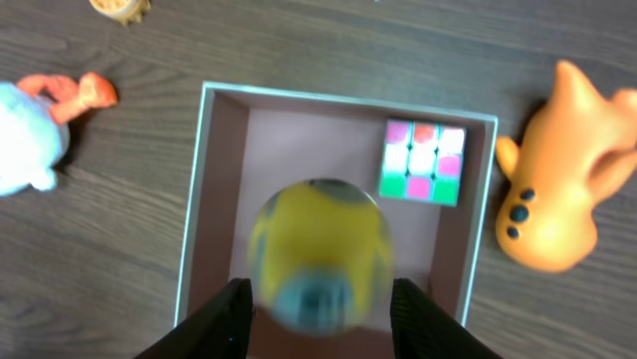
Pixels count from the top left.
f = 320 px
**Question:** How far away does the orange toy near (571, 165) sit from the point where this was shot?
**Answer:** about 21.7 centimeters

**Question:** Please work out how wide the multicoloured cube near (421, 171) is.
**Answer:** about 5.5 centimeters

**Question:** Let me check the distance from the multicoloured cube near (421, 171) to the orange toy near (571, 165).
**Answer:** about 9.9 centimeters

